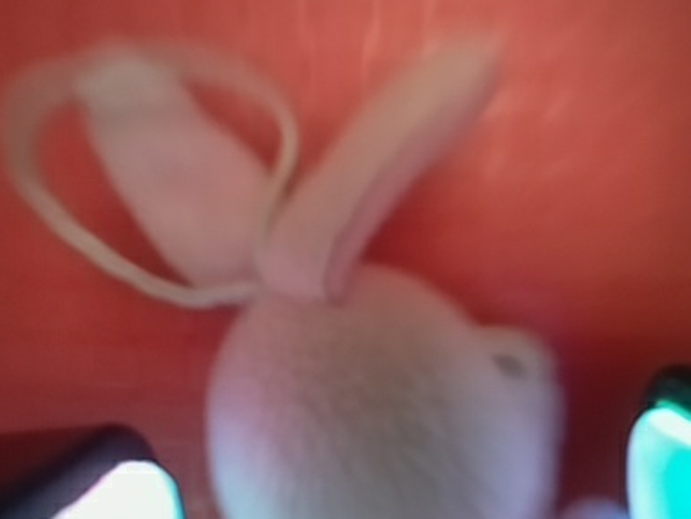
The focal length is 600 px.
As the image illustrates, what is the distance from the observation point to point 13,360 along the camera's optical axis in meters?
0.103

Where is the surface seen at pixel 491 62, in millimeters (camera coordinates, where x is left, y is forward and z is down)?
(-22, 91, -31)

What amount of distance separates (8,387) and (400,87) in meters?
0.083

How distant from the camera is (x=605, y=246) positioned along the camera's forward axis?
93mm

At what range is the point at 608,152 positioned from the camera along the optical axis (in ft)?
0.300

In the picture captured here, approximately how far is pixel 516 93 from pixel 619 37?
0.062 ft

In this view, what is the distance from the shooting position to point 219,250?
0.096 meters

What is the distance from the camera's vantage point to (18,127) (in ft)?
0.324

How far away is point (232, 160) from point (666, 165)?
7.0 cm

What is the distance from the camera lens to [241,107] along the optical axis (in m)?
0.097

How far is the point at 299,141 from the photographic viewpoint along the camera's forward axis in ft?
0.315

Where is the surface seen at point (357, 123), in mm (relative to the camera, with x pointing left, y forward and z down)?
(-2, 93, -21)

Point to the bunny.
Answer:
(377,442)

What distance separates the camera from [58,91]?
0.320ft
